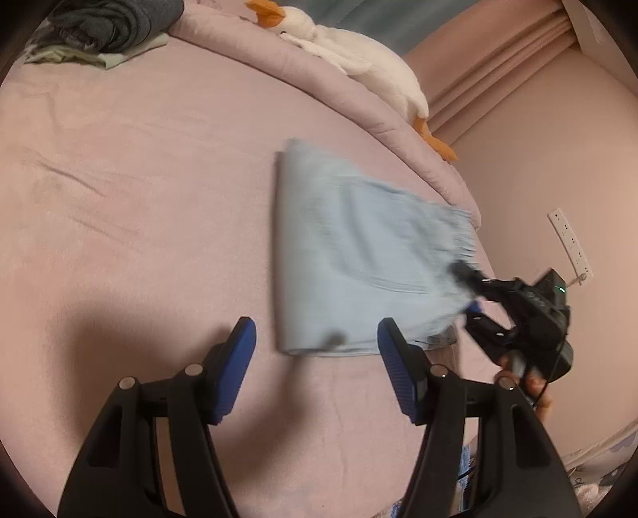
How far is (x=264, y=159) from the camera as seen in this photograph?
0.240 meters

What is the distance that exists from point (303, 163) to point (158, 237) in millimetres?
147

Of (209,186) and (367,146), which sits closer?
(209,186)

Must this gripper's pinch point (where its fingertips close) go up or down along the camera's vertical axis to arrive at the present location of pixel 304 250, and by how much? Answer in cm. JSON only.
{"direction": "up", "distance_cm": 4.2}

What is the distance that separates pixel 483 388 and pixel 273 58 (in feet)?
1.825

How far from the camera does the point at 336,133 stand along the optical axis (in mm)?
410

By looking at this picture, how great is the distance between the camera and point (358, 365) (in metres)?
0.185

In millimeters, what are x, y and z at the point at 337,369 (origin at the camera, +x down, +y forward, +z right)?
(82, 172, 13)

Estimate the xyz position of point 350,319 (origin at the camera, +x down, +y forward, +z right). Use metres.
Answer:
(0.040, 0.163, 0.020)

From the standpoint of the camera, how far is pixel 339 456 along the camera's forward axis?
0.433 feet

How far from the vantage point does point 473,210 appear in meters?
0.813

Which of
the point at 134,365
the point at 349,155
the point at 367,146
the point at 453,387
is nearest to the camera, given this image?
the point at 453,387

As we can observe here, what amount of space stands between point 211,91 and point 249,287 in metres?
0.277

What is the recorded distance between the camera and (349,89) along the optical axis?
0.458m

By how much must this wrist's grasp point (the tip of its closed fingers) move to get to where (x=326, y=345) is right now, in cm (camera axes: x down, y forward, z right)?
(2.0, 1.9, 0.4)

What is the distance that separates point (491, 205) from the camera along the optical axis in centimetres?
115.7

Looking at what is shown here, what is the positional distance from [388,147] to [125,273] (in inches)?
24.59

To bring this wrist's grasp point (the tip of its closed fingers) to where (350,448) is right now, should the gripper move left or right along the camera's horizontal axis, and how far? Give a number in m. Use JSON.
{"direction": "right", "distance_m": 0.022}

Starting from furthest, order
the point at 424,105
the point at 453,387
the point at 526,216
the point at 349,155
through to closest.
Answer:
1. the point at 526,216
2. the point at 424,105
3. the point at 349,155
4. the point at 453,387

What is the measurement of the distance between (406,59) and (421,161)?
91.7 centimetres

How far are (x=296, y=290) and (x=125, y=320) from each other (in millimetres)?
110

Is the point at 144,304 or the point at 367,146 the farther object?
the point at 367,146

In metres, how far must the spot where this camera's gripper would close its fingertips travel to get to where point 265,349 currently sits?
0.044

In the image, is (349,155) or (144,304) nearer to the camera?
(144,304)

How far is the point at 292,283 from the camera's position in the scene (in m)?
0.164

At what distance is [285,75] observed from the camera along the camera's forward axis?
15.48 inches

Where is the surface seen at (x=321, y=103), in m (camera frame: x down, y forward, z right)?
(-0.340, 0.455, 0.001)
